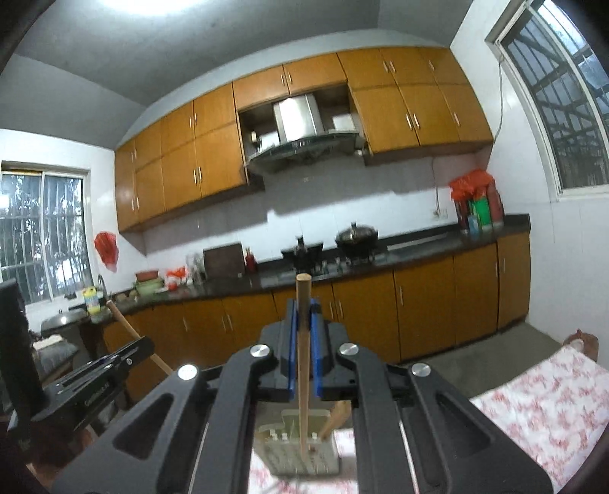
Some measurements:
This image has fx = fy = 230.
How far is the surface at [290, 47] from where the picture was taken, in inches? It's roughly 60.9 in from the lens.
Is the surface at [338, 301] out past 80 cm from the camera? yep
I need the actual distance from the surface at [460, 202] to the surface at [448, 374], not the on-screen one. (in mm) About 1349 mm, straight-line.
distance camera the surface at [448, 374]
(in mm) Approximately 1112 mm.
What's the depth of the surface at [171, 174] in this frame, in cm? The surface at [171, 174] sits about 175.8 cm away.
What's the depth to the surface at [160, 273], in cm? The camera is 229.8 cm from the surface at [160, 273].
